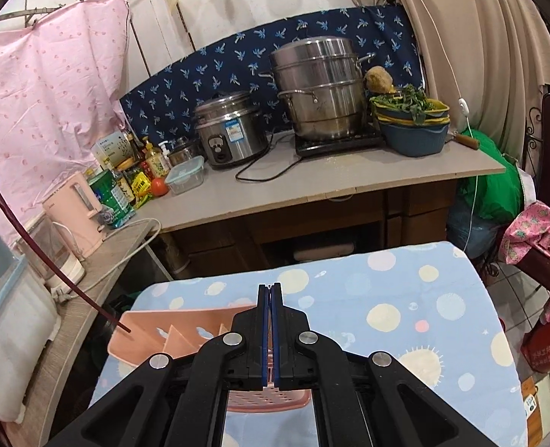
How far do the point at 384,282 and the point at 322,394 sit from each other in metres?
0.322

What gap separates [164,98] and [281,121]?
597mm

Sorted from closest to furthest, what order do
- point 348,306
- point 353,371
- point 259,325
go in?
point 353,371 → point 259,325 → point 348,306

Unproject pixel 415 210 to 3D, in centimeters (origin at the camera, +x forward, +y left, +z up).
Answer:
(66.4, -45.6, 4.8)

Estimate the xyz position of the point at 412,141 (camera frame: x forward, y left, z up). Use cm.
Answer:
(53.6, -37.6, 22.7)

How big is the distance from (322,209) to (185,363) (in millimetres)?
641

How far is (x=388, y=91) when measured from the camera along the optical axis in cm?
66.0

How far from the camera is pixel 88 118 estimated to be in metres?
0.749

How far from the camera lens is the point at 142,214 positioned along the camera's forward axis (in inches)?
30.39

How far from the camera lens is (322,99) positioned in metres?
0.602

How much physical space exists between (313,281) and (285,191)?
27.5cm

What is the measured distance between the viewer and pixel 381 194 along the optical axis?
654 mm

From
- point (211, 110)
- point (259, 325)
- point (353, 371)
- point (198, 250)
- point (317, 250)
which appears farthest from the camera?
point (317, 250)

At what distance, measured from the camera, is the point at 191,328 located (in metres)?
0.220

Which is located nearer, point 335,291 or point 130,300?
point 335,291

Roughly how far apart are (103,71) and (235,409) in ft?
4.478

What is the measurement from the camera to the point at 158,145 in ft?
3.351

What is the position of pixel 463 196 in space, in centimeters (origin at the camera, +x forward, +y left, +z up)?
(63.9, -67.8, 10.6)

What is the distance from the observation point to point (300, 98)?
62.3 centimetres

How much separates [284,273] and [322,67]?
556 millimetres

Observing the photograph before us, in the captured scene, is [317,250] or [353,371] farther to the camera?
[317,250]

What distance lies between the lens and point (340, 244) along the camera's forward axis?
106.8 cm

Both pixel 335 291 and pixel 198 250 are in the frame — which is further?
pixel 198 250
